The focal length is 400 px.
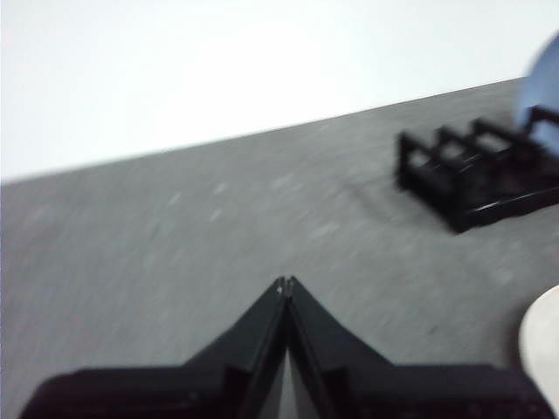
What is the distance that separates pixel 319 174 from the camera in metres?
0.578

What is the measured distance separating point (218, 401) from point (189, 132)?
2.303 ft

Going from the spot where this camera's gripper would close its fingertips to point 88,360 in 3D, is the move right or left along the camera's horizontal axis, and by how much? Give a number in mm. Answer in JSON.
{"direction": "left", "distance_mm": 163}

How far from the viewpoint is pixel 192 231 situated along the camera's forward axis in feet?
1.574

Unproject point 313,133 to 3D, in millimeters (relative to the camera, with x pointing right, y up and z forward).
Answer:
(49, 140, 719)

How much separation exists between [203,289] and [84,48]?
1.480ft

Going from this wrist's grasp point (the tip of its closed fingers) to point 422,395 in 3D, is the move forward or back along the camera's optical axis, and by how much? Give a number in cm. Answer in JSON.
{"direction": "back", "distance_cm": 7.1}

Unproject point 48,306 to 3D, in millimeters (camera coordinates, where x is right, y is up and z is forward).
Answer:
(-233, -95, 390)

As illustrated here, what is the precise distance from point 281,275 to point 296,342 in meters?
0.297

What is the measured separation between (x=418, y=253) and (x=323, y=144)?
31.6 cm

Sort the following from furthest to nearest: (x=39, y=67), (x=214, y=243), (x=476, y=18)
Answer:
(x=476, y=18)
(x=39, y=67)
(x=214, y=243)

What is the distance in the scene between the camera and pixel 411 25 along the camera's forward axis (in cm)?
73.4

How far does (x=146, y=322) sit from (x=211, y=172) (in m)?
0.308

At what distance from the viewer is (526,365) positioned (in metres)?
0.269

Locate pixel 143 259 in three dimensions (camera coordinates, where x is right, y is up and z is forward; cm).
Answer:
(-15.8, -5.5, 44.1)

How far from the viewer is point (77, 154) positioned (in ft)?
2.222

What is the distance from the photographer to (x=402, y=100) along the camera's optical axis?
2.646 ft

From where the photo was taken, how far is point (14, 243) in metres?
0.497

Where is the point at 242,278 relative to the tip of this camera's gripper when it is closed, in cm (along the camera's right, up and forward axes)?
(-4.5, -3.9, 27.5)

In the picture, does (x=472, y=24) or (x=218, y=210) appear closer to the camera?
(x=218, y=210)

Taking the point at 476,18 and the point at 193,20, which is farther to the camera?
the point at 476,18

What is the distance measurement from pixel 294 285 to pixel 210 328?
246mm

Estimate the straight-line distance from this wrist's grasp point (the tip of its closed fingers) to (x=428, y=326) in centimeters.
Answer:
24.0

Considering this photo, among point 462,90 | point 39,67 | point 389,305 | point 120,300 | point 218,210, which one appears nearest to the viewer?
point 389,305

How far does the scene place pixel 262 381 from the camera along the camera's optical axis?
0.272ft

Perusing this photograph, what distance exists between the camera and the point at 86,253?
462mm

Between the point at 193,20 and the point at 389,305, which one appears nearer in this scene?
the point at 389,305
